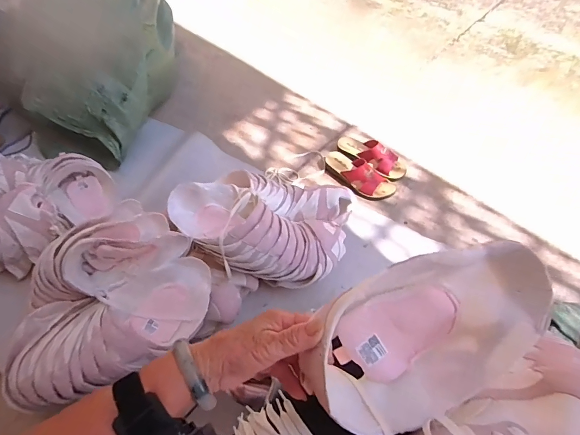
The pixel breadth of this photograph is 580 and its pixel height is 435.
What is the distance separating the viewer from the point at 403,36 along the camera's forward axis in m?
1.527

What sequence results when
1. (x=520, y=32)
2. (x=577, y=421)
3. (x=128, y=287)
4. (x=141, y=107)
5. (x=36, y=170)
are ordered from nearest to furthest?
(x=577, y=421) < (x=128, y=287) < (x=36, y=170) < (x=141, y=107) < (x=520, y=32)

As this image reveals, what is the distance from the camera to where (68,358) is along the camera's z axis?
0.594 metres

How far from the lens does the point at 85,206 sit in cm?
94.6

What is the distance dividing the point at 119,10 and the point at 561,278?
154.0 centimetres

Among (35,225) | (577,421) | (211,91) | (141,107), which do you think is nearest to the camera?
(577,421)

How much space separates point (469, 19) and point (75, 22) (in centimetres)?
159.0

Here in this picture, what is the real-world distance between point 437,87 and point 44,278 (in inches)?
62.34

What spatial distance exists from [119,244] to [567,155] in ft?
5.099

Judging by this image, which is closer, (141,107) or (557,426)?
(557,426)

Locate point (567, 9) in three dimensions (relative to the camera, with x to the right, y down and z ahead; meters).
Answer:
(1.273, -0.952, 1.585)

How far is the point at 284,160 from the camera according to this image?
1.103m

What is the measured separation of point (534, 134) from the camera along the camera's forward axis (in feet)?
4.468

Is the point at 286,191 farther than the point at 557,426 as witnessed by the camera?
Yes

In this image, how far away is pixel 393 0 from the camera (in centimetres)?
163.5

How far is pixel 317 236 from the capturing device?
79.1 cm

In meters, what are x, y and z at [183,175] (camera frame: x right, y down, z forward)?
(-0.327, -0.127, 1.061)

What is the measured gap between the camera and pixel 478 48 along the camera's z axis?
1.434 m

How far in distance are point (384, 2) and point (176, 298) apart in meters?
1.656

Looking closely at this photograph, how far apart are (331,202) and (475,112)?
3.397ft

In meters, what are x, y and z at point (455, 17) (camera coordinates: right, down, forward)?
(0.750, -0.905, 1.563)

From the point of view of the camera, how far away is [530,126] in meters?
1.365

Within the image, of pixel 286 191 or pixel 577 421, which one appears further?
pixel 286 191
